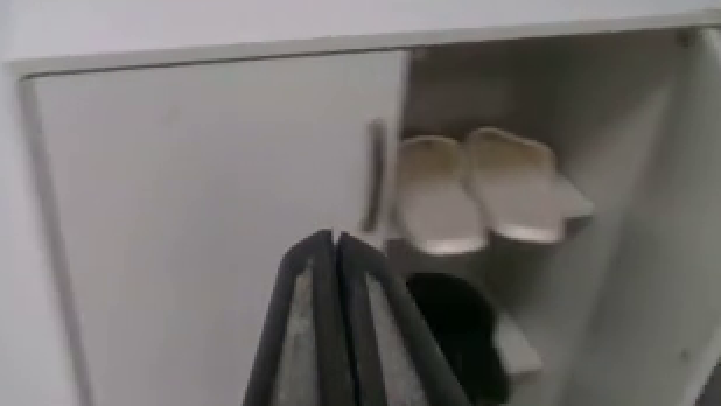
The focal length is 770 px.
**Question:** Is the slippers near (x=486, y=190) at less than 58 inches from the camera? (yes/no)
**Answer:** Yes.

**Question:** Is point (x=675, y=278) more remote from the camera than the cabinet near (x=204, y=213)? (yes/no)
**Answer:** Yes.

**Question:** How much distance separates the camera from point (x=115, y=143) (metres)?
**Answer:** Approx. 0.421 metres.

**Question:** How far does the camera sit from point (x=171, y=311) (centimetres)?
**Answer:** Approx. 49.5 centimetres.

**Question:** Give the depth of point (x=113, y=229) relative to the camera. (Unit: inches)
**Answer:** Approx. 17.6 inches.

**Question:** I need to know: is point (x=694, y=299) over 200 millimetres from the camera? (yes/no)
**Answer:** Yes.

